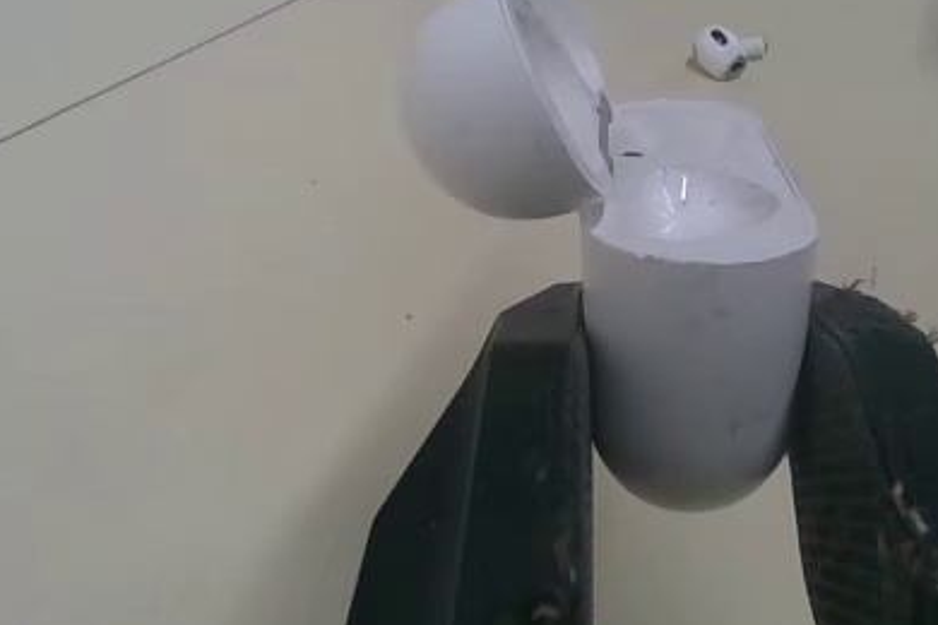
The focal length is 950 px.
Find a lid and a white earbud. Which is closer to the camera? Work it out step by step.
Lid: pixel (503, 102), depth ≈ 7.8 cm
White earbud: pixel (722, 54), depth ≈ 29.6 cm
Comparison: 7.8 < 29.6
Closer: lid
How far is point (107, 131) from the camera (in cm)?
23.2
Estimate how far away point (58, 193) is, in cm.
20.9
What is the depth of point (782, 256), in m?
0.07
